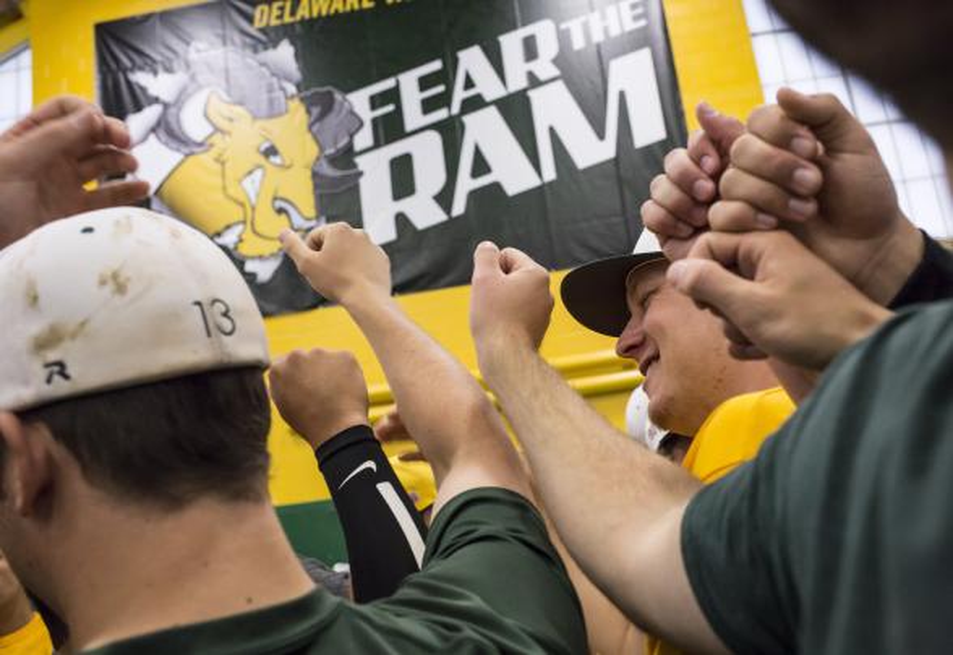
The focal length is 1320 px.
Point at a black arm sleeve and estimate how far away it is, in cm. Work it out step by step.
Location: (371, 513)
Edge pixels: (347, 428), (394, 590)
Size in the image = √((394 - 347)² + (590 - 428)²) = 169 px
True size ≈ 19.0 cm
Depth = focal length × true size / size in the image = 1320 × 19.0 / 169 = 148.4 cm
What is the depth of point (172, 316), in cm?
120.5
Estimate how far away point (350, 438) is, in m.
1.534
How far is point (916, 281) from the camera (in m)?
1.259
